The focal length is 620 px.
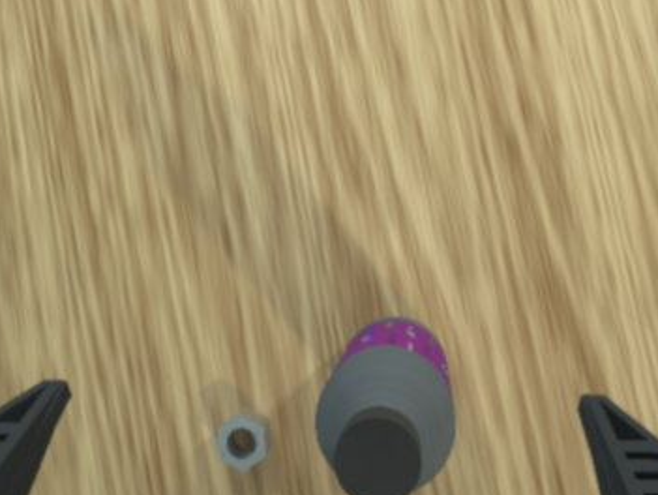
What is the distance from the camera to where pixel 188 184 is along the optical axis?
1.206 feet

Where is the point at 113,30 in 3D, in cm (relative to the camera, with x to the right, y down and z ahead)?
(-12.9, -13.0, 37.1)

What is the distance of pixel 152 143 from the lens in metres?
0.370

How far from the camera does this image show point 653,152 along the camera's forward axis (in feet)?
1.072

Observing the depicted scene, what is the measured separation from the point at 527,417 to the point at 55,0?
36.6 cm

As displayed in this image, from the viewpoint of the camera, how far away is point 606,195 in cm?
33.2

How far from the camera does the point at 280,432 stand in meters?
0.366

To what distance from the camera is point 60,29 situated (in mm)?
376

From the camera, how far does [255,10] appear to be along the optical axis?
35.7 cm

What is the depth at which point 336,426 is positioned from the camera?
24.6 cm

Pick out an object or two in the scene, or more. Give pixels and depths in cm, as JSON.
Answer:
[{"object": "bottle", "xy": [387, 413], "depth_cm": 22.6}, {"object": "nut", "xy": [235, 450], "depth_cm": 36.2}]

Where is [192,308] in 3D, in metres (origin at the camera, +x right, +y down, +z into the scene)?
(-0.077, 0.033, 0.370)
